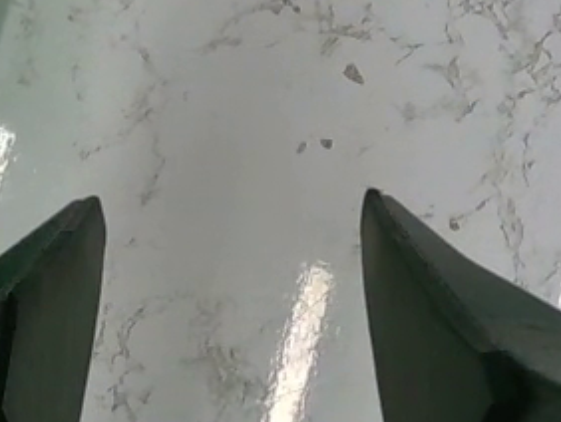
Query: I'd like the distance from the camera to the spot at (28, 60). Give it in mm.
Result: About 314 mm.
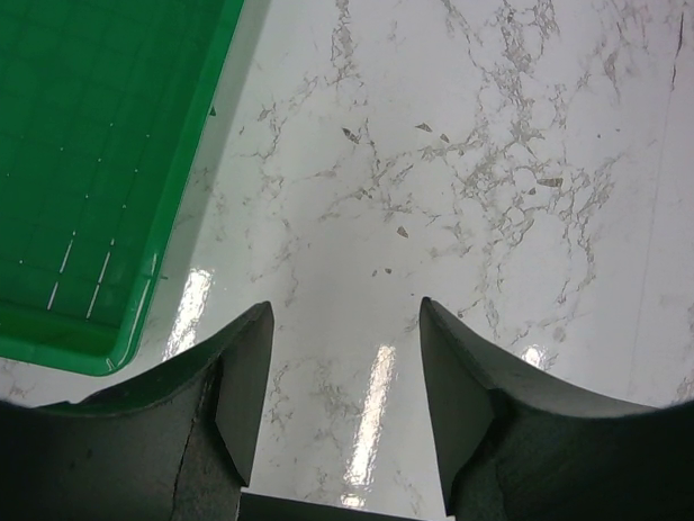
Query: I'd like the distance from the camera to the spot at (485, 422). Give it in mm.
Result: About 78 mm.
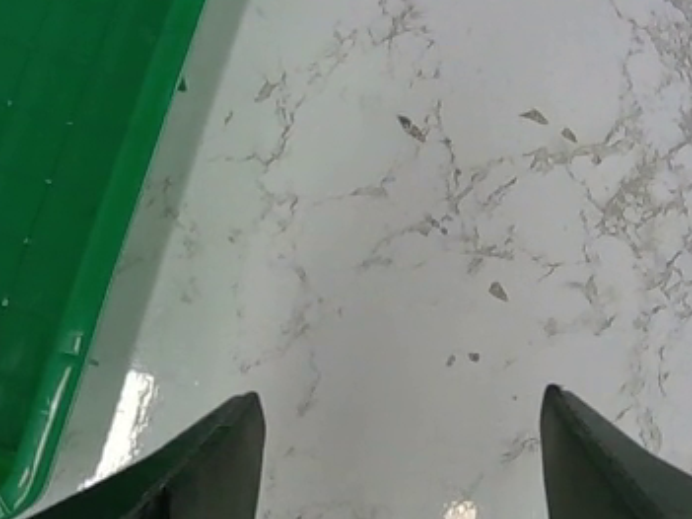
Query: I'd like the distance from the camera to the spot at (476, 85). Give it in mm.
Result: About 384 mm.
